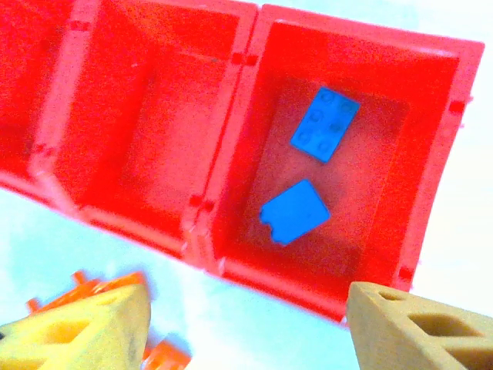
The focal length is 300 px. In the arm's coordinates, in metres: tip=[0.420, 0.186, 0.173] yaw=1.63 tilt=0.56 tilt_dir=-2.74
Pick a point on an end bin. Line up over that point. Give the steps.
End bin: pixel (373, 154)
Spot straight below the gripper: (282, 247)
Gap right in the picture ≈ 0.069 m
Gap up in the picture ≈ 0.067 m
Picture right, in the arm's axes = (cos(yaw), sin(yaw)) = (cos(1.63), sin(1.63)) = (-0.059, 0.998)
Picture up, in the arm's axes = (-sin(yaw), cos(yaw)) = (-0.998, -0.059)
Move = gap right × picture right + gap up × picture up = 0.069 × (-0.059, 0.998) + 0.067 × (-0.998, -0.059) = (-0.071, 0.065) m
New position = tip + move = (0.420, 0.186) + (-0.071, 0.065) = (0.349, 0.251) m
Length of the move = √((-0.071)² + 0.065²) = 0.096 m
Lined up to begin with (within 0.02 m)? 0.096 ≥ 0.02, so no
